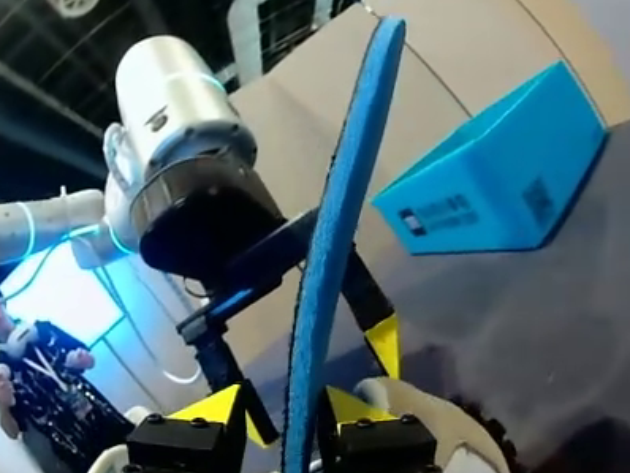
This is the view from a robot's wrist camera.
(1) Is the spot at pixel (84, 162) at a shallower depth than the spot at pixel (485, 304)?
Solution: Nope.
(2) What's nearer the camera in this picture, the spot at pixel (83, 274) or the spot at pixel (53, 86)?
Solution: The spot at pixel (83, 274).
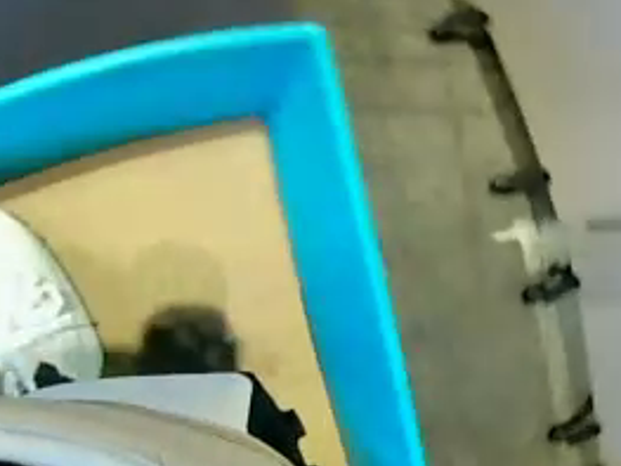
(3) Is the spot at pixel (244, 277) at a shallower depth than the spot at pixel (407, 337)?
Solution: Yep.
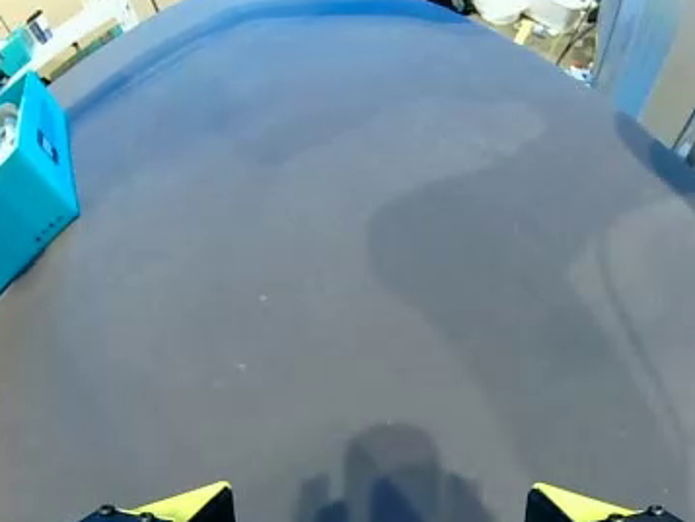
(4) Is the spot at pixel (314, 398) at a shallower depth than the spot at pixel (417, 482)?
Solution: Nope.
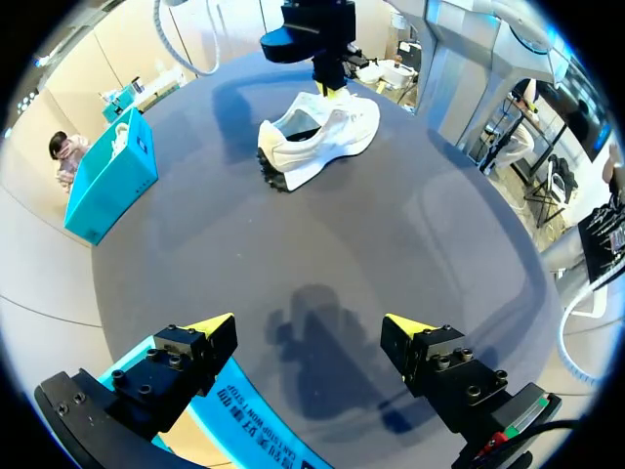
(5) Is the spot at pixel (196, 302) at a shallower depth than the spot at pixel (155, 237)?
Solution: Yep.
